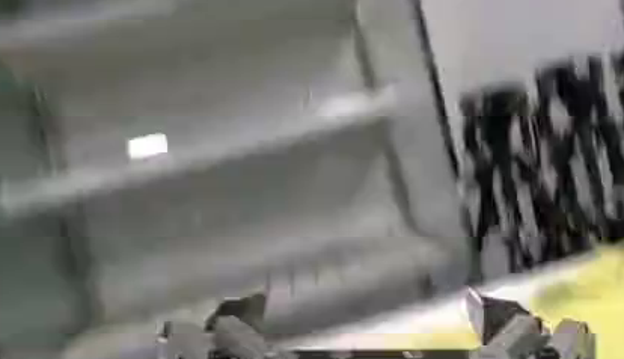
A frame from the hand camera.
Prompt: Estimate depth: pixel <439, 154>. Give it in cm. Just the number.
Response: 104.7

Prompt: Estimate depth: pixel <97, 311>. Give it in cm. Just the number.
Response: 111.6

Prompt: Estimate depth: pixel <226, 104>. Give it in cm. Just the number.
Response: 111.4

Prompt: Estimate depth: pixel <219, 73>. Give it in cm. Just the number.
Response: 121.7

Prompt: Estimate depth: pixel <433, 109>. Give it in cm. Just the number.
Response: 102.3

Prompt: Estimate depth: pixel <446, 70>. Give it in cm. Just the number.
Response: 165.4

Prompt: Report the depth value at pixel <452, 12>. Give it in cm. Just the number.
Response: 164.3

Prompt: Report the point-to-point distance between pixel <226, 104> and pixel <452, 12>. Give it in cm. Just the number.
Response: 93.3

